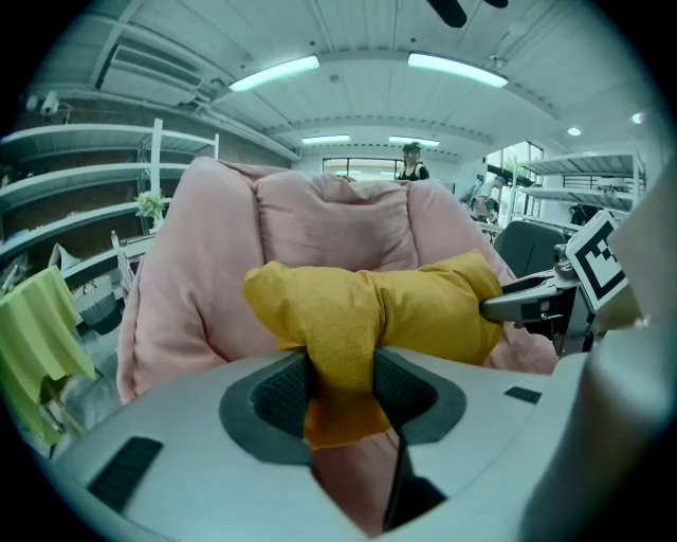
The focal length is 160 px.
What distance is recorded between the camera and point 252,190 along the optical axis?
251mm

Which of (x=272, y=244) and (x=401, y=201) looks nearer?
(x=272, y=244)

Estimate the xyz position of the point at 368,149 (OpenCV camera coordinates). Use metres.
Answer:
(0.803, -3.274, 3.837)

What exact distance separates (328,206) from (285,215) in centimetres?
8.0

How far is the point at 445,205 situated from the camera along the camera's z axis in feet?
1.17

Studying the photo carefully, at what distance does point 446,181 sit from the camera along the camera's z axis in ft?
13.07

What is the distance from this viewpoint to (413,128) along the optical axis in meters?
2.67

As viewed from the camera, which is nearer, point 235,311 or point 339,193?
point 235,311

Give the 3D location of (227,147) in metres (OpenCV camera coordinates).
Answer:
(-2.236, -2.397, 2.362)

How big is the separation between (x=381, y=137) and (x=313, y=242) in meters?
4.64

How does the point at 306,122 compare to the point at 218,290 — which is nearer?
the point at 218,290

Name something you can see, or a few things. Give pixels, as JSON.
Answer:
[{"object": "fabric", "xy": [340, 318]}]

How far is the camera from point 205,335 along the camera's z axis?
0.13 metres

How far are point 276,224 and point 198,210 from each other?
124 mm

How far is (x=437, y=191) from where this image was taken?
1.253 ft

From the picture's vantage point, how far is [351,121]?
2791 millimetres

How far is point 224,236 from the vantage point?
0.17 meters

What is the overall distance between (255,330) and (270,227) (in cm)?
16.9
